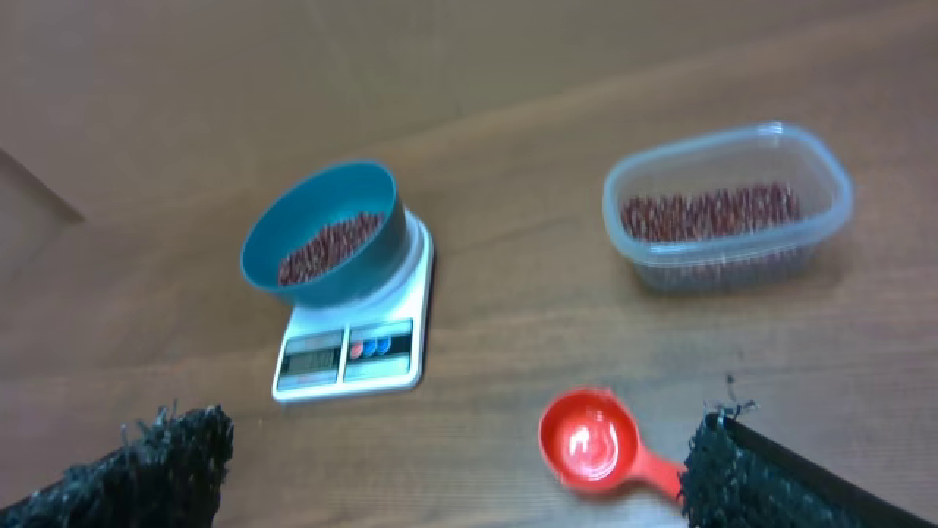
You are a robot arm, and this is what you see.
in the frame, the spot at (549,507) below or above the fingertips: Below
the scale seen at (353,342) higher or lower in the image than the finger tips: Higher
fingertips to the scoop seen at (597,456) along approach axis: 16 cm
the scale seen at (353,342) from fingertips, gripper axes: Left 11 cm, down 19 cm and forward 31 cm
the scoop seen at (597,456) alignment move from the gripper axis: Right 9 cm and down 18 cm
